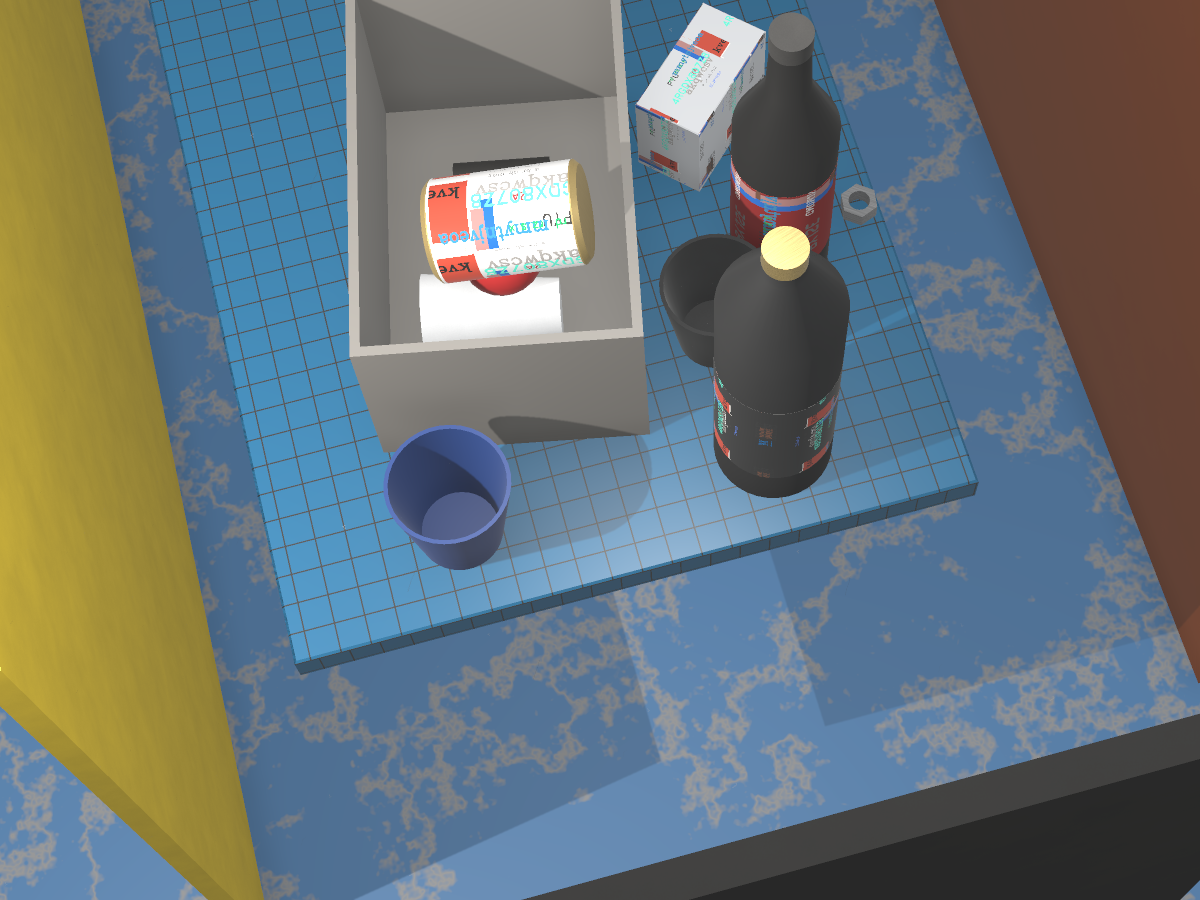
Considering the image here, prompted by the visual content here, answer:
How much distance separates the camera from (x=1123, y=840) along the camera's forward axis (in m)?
1.154

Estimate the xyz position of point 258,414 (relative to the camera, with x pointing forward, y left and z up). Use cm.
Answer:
(167.5, 25.9, 2.7)

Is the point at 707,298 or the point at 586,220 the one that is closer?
the point at 586,220

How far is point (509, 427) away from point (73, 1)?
4.397 feet

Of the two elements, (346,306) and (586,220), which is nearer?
(586,220)

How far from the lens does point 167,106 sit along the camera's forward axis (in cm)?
271.0

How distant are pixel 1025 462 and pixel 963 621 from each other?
0.664 feet

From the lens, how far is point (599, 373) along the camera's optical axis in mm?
1549

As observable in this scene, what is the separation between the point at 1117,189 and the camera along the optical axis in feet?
7.249

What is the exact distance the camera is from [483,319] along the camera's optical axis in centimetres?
163.1

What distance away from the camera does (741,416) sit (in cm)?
151.1

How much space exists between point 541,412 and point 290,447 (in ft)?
0.658

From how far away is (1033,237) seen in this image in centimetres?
255.4

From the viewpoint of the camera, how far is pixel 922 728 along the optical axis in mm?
2367

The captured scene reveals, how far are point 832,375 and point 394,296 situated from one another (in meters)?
0.398

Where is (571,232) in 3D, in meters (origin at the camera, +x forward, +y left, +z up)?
(1.506, 0.019, 0.148)

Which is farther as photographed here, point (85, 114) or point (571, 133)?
point (85, 114)
